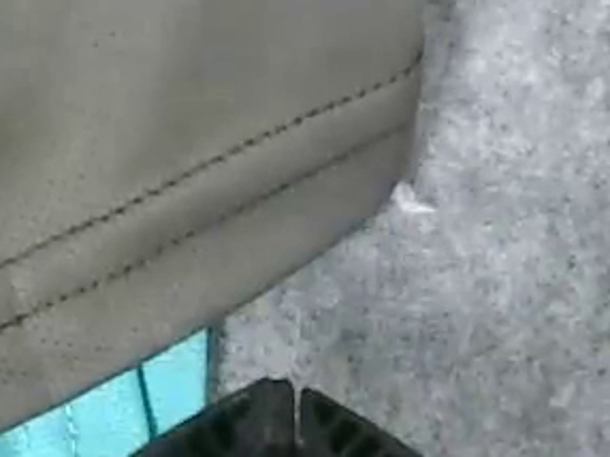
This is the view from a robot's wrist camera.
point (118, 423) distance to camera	13.6 cm
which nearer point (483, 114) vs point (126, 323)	point (126, 323)
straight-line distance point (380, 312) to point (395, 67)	3.6 cm
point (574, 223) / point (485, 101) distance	2.2 cm
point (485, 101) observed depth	14.2 cm
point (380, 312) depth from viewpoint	13.9 cm
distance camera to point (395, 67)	12.5 cm
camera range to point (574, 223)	13.8 cm
